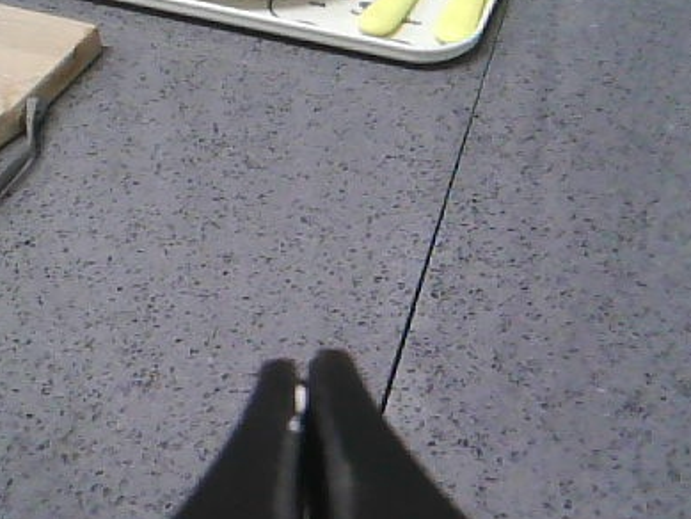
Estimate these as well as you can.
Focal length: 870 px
### Can you tell how far the point at (381,281) is from the camera?
35.8 cm

### Calculate the distance from the point at (381,281) to the point at (663,7).
28.0 cm

### I need to know: is the point at (512,125) nearer the camera than the point at (148,258) is?
No

### Checking: how far is the point at (663,7) from my camera right now?
51.5 cm

### What distance separates the point at (315,290) from the camera?
35.4 cm

### What depth would a depth sensor at the camera report for the point at (357,439)?
9.1 cm

